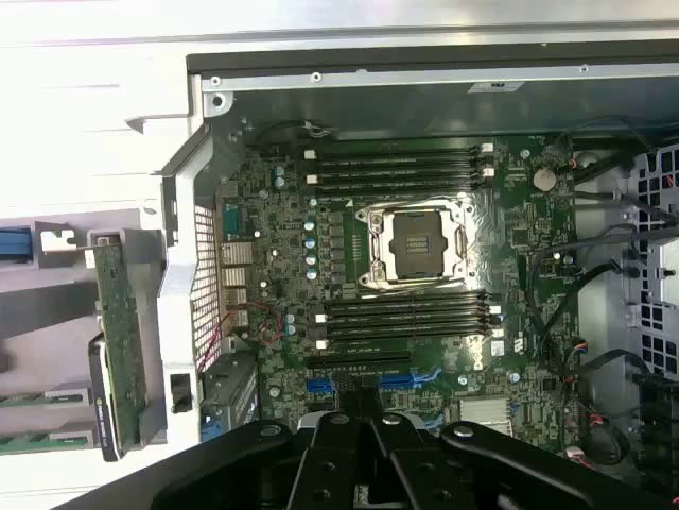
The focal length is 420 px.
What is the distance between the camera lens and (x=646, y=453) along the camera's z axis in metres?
0.357

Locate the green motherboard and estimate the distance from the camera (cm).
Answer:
[424, 255], 35.9 cm

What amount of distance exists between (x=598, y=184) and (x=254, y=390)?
0.354 meters

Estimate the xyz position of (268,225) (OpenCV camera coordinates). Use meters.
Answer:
(-0.059, -0.029, 0.357)

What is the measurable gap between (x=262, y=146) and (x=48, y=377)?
0.912 feet

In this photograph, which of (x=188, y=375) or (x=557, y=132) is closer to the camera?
(x=188, y=375)

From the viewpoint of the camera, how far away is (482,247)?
0.363 metres

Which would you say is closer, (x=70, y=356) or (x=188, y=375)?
(x=188, y=375)

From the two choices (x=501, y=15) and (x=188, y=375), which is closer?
(x=188, y=375)

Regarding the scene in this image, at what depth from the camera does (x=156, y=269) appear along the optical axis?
37.0cm

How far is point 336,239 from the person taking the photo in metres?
0.356

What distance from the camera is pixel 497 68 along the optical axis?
8.24 inches

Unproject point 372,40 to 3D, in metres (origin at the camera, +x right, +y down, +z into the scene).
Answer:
(0.031, -0.195, 0.371)

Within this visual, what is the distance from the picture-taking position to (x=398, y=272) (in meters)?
0.359

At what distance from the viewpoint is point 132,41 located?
14.51 inches

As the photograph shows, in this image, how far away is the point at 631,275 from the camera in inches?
14.73

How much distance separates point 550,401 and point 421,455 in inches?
13.41

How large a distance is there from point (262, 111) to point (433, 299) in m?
0.210
